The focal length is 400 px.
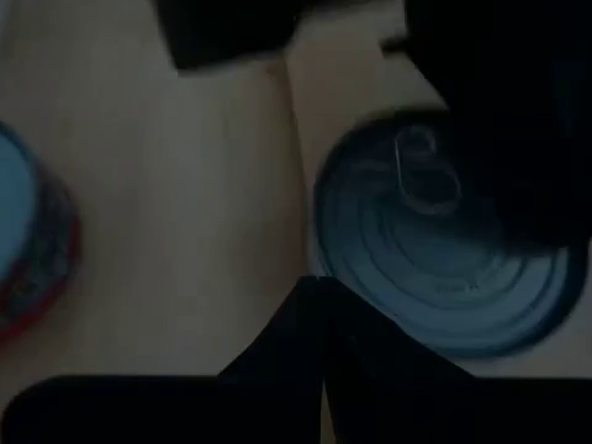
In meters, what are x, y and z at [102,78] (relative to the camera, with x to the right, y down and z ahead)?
(-0.091, -0.068, 0.184)

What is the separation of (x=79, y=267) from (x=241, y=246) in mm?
62

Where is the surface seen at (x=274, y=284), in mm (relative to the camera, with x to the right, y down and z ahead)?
(-8, 23, 149)

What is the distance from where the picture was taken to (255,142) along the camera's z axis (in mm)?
174

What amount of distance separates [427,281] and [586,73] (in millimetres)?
70

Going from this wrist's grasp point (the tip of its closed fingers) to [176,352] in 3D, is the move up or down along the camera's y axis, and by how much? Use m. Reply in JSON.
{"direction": "down", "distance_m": 0.027}

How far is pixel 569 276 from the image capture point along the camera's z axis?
0.132 metres

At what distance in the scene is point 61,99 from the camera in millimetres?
178

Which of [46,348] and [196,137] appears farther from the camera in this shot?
[196,137]

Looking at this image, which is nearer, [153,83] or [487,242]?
[487,242]

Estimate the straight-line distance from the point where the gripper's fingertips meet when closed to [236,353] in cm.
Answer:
4.8

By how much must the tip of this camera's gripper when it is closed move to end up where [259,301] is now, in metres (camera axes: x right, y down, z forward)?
(-0.019, 0.010, 0.037)

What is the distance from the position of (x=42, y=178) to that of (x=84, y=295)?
4.4 cm

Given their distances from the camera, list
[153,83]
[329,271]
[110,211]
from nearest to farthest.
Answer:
[329,271] < [110,211] < [153,83]

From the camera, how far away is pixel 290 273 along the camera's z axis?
0.497ft

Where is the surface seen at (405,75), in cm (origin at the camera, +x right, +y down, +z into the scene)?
(5.2, -7.0, 19.3)

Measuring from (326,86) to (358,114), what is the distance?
2.1cm

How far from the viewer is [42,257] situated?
12.6 centimetres

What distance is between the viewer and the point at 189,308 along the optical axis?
144mm

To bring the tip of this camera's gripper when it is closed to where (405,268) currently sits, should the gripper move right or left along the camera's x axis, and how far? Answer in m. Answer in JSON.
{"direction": "right", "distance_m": 0.030}

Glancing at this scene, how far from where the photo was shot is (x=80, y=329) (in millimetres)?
139

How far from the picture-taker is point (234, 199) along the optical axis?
16.3 cm

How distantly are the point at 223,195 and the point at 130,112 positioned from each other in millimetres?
61

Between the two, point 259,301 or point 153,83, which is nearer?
point 259,301

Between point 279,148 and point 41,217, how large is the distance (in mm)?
94

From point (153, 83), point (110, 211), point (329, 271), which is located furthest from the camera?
point (153, 83)

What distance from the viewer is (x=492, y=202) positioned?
13.8cm
